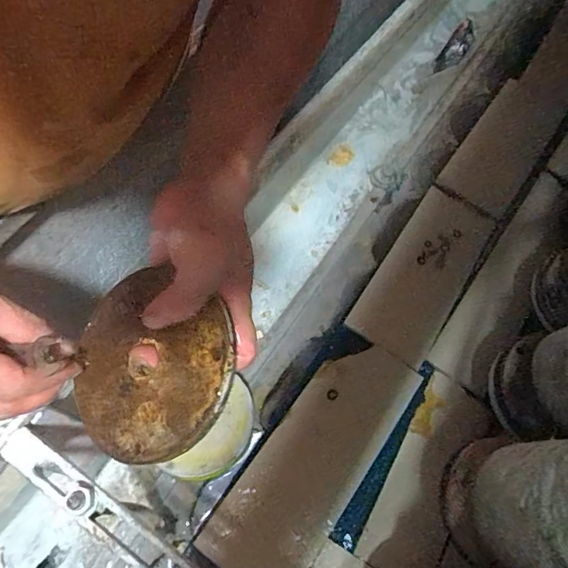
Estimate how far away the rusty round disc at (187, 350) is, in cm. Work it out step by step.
Edge pixels: (157, 264), (157, 464)
Physical size ≈ 12.8 cm
Size in pixels = 464 - 264 = 200 px
Focal length ≈ 440 px
Distance = focal length * physical size / size in pixels = 440 * 12.8 / 200 = 28.2 cm
